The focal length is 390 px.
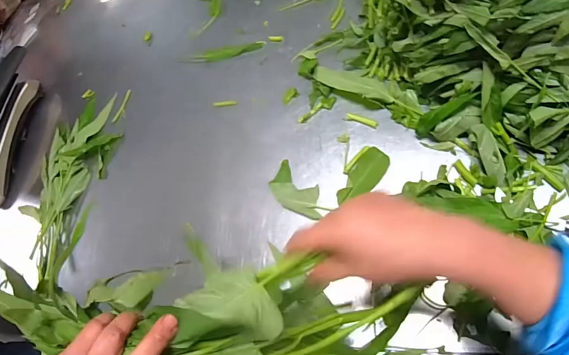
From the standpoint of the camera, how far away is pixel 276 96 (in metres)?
0.64

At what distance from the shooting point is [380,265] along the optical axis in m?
0.26

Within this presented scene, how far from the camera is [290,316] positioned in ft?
1.12

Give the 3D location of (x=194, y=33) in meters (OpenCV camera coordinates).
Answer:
(-0.195, -0.310, 0.772)

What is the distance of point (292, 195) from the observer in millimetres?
565

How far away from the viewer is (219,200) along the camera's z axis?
60.5 cm

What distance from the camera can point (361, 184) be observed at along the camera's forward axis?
1.779 feet

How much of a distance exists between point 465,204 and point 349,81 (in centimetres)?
26.1

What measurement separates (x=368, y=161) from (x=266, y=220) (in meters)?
0.17

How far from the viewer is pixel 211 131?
66.6 centimetres

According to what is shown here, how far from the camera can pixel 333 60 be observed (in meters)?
0.63

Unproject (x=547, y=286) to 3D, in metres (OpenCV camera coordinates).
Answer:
(0.181, 0.070, 0.215)

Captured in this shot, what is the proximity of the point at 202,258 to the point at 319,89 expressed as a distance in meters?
0.32

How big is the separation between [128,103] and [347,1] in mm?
483

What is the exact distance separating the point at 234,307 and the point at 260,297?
0.073 feet

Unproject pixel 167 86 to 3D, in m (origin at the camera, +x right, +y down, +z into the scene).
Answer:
(-0.233, -0.186, 0.737)

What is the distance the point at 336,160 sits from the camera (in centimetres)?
56.7
